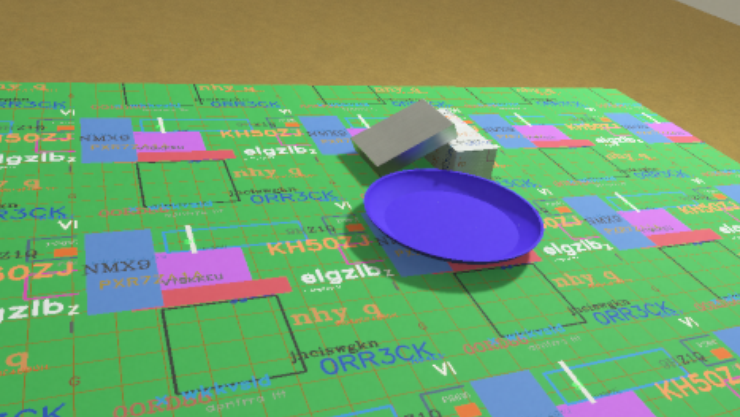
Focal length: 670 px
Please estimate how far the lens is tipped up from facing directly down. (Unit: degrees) approx. 61°
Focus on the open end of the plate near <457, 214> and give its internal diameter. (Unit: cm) approx. 12.7 centimetres
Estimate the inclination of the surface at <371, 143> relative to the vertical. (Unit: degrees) approx. 62°
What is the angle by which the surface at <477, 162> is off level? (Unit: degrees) approx. 90°
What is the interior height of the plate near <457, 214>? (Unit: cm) approx. 1.1 centimetres
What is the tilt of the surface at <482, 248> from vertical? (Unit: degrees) approx. 90°
